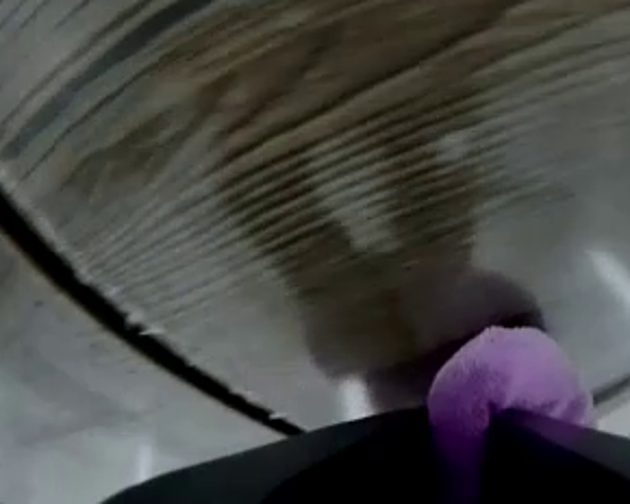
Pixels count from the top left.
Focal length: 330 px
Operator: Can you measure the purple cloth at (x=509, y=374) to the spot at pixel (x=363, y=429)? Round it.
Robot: 5cm
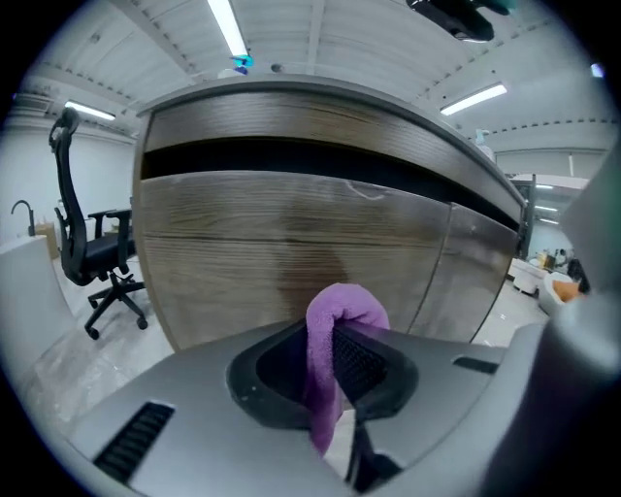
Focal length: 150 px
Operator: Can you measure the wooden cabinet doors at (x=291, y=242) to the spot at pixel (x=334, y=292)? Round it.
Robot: 6cm
